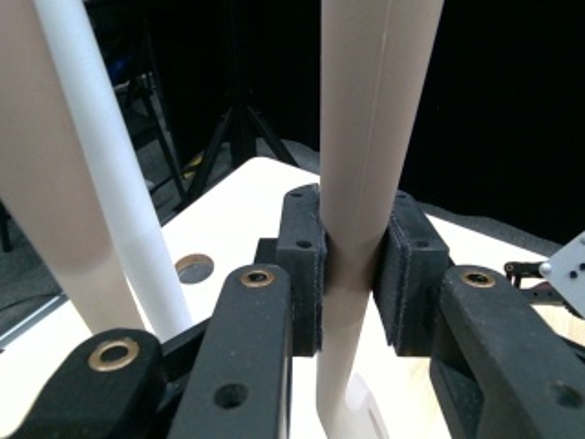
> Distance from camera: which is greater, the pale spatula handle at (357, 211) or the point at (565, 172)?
the point at (565, 172)
